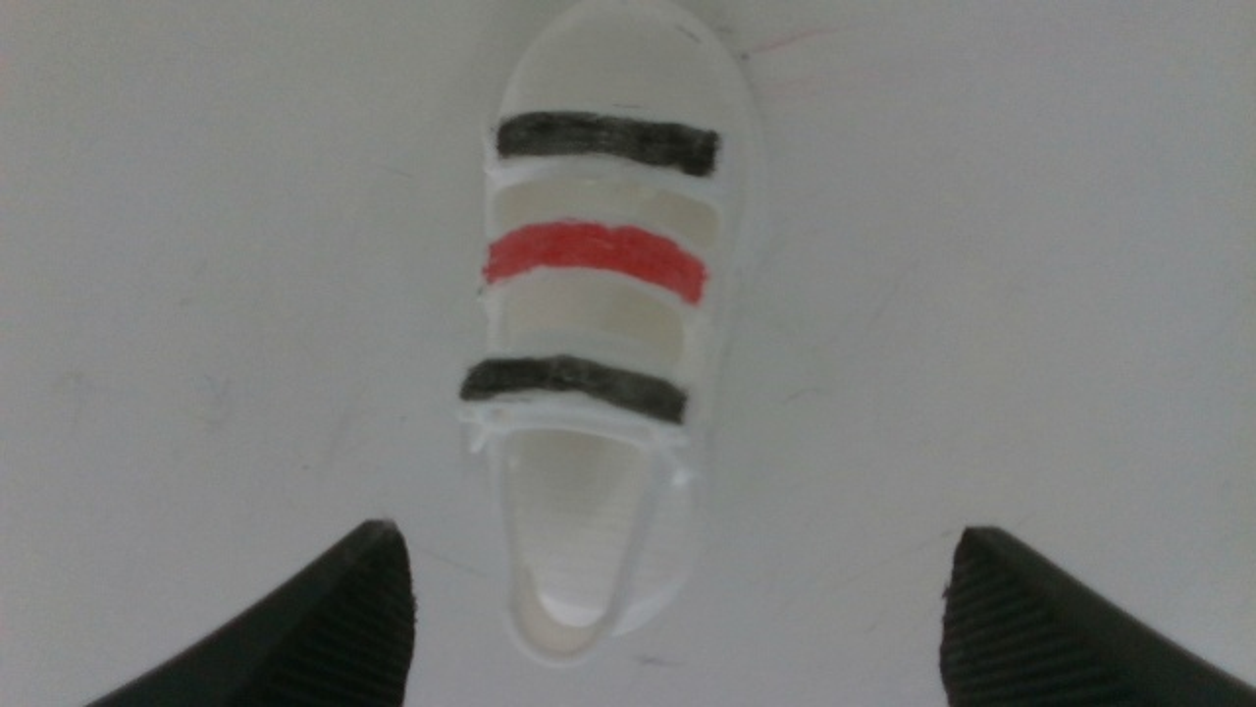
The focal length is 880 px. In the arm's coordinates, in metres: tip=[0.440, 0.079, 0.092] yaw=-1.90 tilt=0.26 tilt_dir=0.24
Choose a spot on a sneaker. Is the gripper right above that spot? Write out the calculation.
Sneaker: pixel (595, 323)
Going straight down, the gripper lands at: (705, 454)
Offset right in the picture ~ -0.016 m
Offset up in the picture ~ 0.034 m
Picture right, in the arm's axes = (cos(yaw), sin(yaw)) = (cos(-1.90), sin(-1.90)) = (-0.323, -0.946)
Picture up, in the arm's axes = (-sin(yaw), cos(yaw)) = (0.946, -0.323)
Move = offset right * picture right + offset up * picture up = -0.016 * (-0.323, -0.946) + 0.034 * (0.946, -0.323) = (0.037, 0.004) m
New position = tip + move = (0.440, 0.079) + (0.037, 0.004) = (0.477, 0.083) m
Length of the move = sqrt(0.037**2 + 0.004**2) = 0.037 m
Lined up (within 0.02 m)? 0.037 >= 0.02, so no
